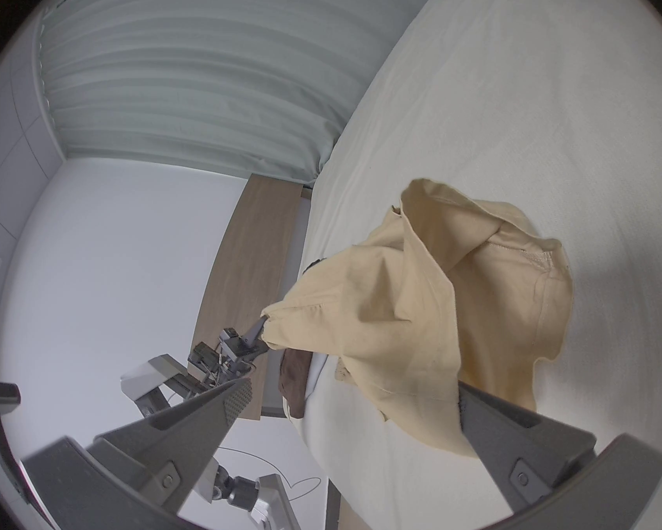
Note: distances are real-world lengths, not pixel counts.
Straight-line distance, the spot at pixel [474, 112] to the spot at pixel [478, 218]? 18.9 cm
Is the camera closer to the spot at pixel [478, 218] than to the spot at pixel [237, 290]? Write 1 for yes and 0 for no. 1
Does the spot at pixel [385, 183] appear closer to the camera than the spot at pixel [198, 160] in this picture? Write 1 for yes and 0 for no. 1
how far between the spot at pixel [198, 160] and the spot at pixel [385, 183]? 144.0 cm
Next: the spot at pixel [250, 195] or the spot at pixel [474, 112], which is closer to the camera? The spot at pixel [474, 112]
